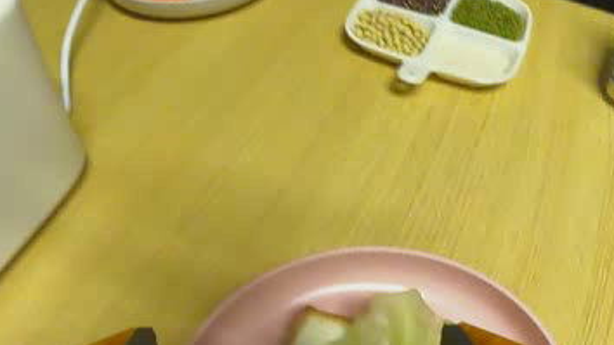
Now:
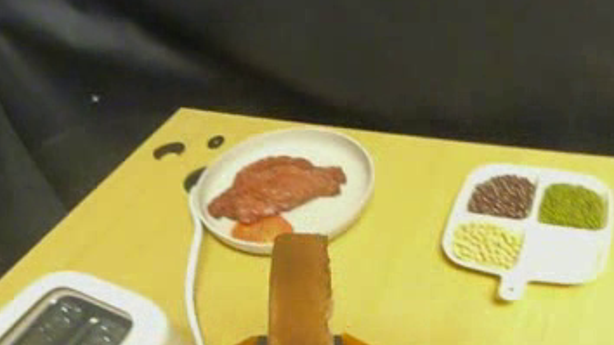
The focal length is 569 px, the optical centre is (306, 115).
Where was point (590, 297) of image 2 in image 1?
[496, 104]
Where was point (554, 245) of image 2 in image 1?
[464, 44]
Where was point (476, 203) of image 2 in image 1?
out of view
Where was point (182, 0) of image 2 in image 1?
out of view
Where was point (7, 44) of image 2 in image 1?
out of view
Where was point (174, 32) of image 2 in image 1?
out of view
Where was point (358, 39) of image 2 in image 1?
out of view
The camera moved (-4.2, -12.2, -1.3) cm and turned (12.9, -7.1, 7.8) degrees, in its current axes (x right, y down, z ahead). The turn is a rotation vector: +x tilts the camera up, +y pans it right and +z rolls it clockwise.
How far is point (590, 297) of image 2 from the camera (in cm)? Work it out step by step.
Match in image 1: (496, 104)
Lens distortion: too large to triangulate
Depth by eye ≈ 43.9 cm
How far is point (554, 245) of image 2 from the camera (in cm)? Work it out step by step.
Match in image 1: (464, 44)
Lens distortion: too large to triangulate
Depth by eye ≈ 48.9 cm
